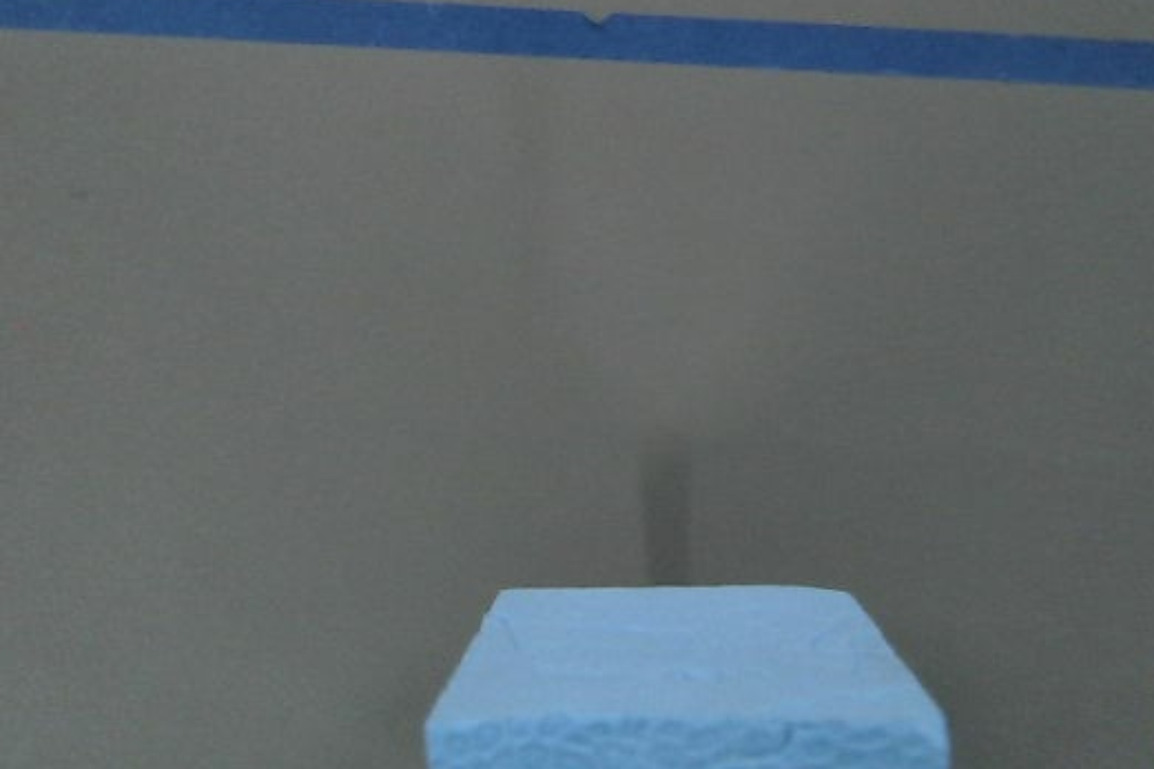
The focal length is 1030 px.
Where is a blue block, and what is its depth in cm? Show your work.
Position in the image: (585, 690)
Edge pixels: (446, 689), (922, 689)
Span in the image = 922 − 446 = 476 px
Actual span ≈ 6.1 cm
Distance = focal length × actual span ÷ span in the image = 1030 × 6.1 ÷ 476 = 13.2 cm
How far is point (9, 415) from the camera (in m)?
0.216
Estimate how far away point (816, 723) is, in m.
0.125
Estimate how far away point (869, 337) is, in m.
0.217
